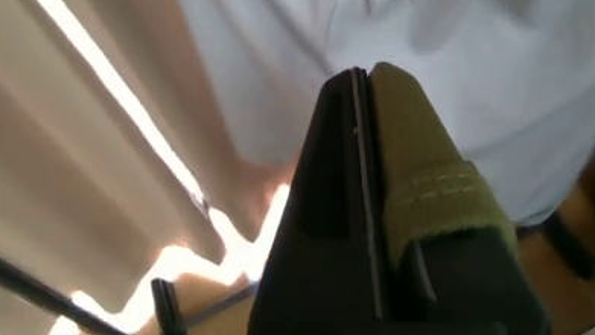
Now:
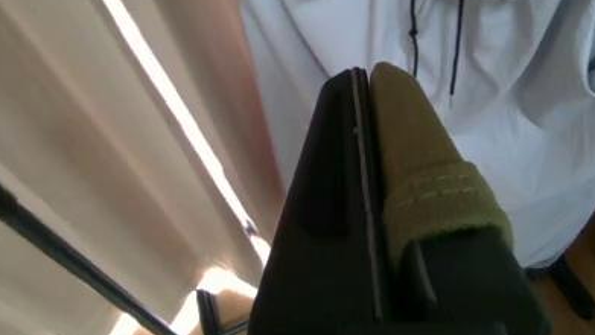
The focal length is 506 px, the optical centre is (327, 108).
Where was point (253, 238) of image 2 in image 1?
[211, 212]
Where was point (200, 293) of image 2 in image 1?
[155, 282]
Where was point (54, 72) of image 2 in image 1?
out of view
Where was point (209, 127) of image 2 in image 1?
[127, 70]
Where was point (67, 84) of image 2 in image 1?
out of view
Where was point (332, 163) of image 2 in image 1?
on the gripper
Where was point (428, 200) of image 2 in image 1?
on the gripper
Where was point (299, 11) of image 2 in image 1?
out of view
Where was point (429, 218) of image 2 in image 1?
on the gripper
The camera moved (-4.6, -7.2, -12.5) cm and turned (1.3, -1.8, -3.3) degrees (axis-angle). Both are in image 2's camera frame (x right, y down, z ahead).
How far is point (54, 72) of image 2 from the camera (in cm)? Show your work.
Same point in image 1: out of view, so can't triangulate
Depth by eye ≈ 66.0 cm
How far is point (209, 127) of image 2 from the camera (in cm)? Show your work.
Same point in image 1: (127, 70)
Lens distortion: small
Corrected for the turn = (127, 70) rotated by (-1.3, 1.8, 3.3) degrees = (148, 71)
Parallax in x = 148 - 209 = -61 px
Pixels from centre = 148 - 327 = -179 px
Depth = (focal length * move right - pixels from centre * move ahead) / parallax = (506 * (-4.6) - (-179) * (-12.5)) / (-61) = (-2327.6 - 2237.5) / (-61) = -4565.1 / (-61) = 74.8 cm
